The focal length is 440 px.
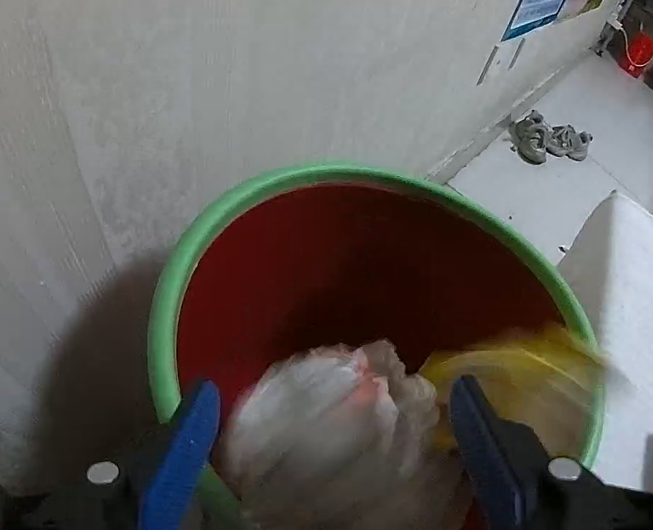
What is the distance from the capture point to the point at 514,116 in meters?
1.186

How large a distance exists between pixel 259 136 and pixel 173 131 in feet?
0.316

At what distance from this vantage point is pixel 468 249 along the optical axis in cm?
29.3

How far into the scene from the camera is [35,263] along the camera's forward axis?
24.3cm

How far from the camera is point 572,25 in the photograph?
1084mm

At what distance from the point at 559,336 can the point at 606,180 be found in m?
1.256

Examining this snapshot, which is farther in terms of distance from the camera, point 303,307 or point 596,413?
point 303,307

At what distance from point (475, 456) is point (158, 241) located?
309mm

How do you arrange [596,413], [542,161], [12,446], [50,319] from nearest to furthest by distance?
[596,413] → [50,319] → [12,446] → [542,161]

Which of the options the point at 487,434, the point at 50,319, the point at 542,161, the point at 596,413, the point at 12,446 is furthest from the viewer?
the point at 542,161

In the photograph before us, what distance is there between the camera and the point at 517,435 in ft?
0.278

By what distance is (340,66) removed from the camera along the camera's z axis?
0.373 metres

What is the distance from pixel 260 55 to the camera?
28.9cm

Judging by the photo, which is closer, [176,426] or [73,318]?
[176,426]

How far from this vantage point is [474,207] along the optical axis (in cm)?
28.0

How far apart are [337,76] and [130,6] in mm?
231

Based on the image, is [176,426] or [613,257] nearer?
[176,426]

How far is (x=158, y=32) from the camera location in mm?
210

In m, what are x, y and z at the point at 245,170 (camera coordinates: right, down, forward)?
(-0.071, -0.083, 0.375)

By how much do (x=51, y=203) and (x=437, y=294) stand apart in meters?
0.276

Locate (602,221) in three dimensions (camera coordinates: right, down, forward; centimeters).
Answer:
(27.1, -4.4, 37.0)

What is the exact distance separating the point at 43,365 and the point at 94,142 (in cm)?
20.0

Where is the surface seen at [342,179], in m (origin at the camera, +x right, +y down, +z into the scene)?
(0.010, -0.054, 0.274)
